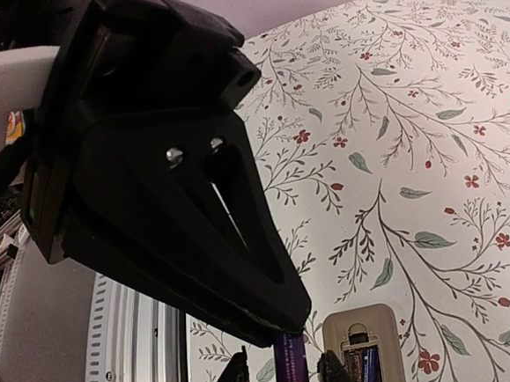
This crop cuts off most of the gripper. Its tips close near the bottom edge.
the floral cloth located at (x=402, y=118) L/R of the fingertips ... Right.
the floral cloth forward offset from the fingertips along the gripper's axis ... 22.7 centimetres.
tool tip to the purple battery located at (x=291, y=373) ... 1.2 centimetres.
